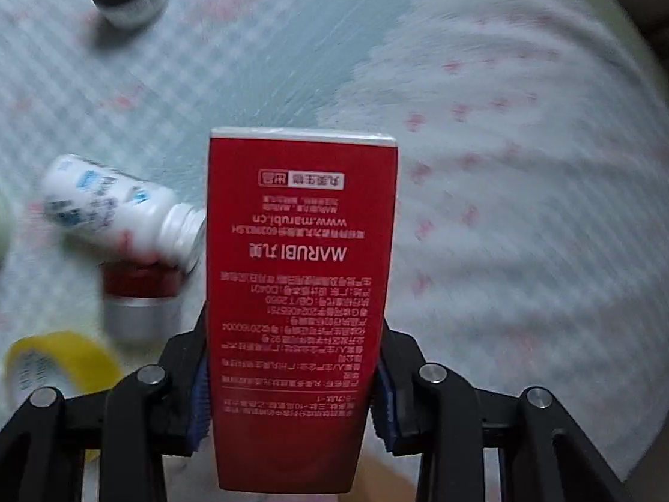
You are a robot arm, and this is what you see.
Operator: Measure the width of the red carton seen at (299, 281) from the image.
Robot: 0.041 m
Operator: Depth estimate for the tipped white pill bottle seen at (113, 212), please.
Robot: 0.206 m
Operator: Work out how far the red carton seen at (299, 281) is from the camera's viewpoint.
Robot: 0.080 m
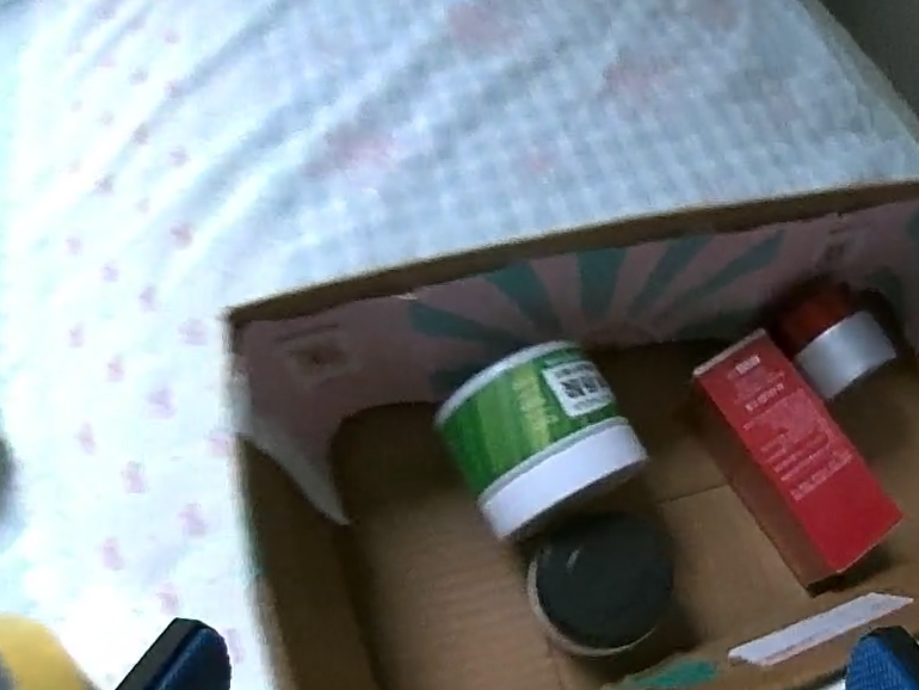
Operator: Measure the width of the black-lidded jar seen at (602, 578) from the image.
Robot: 0.053 m
Operator: Depth estimate for the red-and-silver jar seen at (832, 342), please.
Robot: 0.285 m
Operator: Work out how far the red carton seen at (796, 460) is from the camera's viewpoint.
Robot: 0.268 m
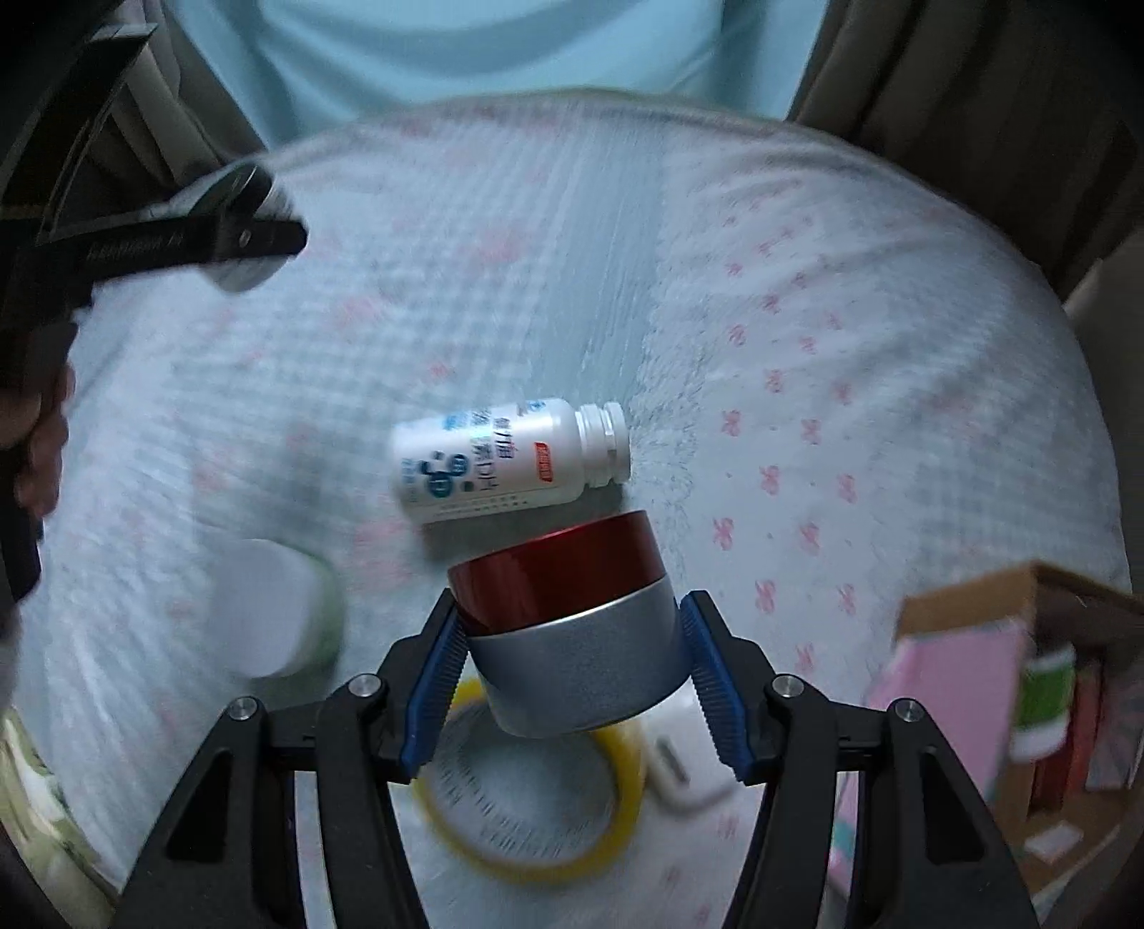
Operator: Measure the width of the white bottle seen at (502, 464) from the image.
Robot: 0.046 m
Operator: Depth estimate for the white bottle seen at (502, 464), please.
Robot: 0.180 m
